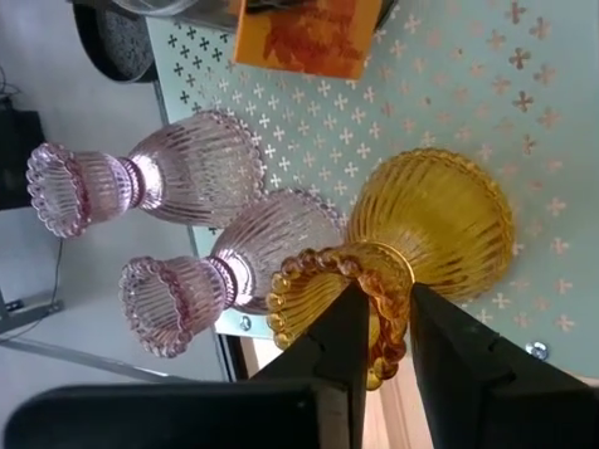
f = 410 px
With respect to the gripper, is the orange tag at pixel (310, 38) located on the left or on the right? left
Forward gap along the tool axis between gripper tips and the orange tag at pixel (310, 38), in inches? roughly 1.6 in
